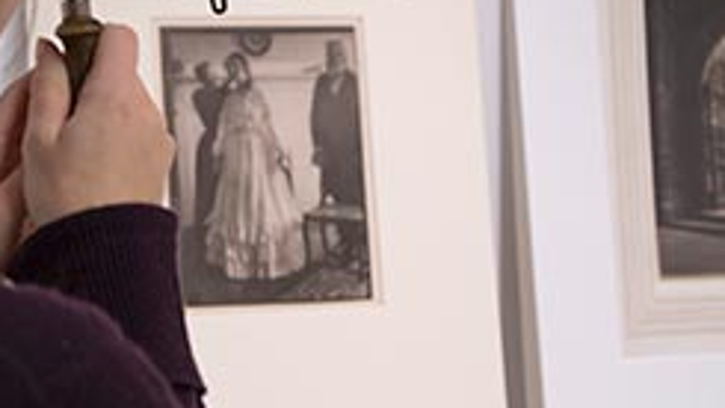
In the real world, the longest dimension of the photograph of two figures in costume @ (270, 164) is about 0.7 feet.
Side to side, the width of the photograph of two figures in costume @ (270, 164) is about 0.5 feet.
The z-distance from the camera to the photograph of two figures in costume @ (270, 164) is 7.7 feet.
